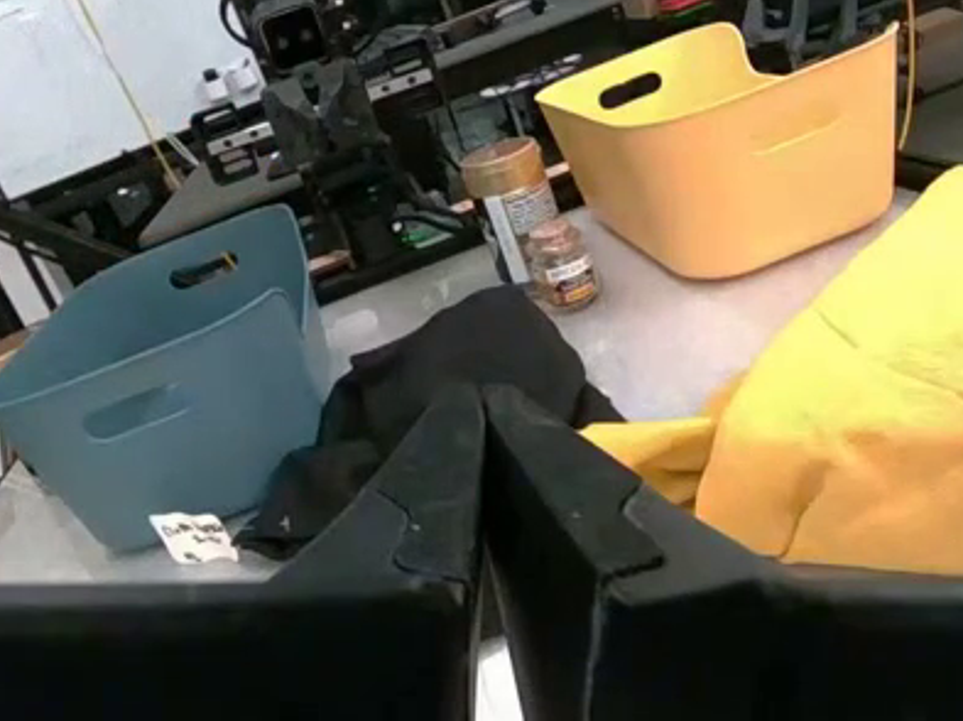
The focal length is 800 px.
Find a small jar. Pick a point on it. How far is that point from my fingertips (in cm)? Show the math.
Where the fingertips would meet: pixel (490, 416), depth ≈ 10.9 cm
Small jar: pixel (557, 253), depth ≈ 56.2 cm
Forward = object depth − fingertip depth = 56.2 − 10.9 = 45.3 cm
Right of the fingertips ≈ 9.1 cm
Down from the fingertips ≈ -3.7 cm
Straight-line distance = √(forward² + right² + down²) = √(45.3² + 9.1² + (-3.7)²) = 46.4 cm
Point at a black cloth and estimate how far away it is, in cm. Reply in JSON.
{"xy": [486, 342], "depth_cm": 41.7}
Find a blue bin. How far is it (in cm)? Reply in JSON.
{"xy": [155, 400], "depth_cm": 45.7}
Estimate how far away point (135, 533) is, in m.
0.474
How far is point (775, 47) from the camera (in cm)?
311.2
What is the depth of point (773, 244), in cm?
51.2
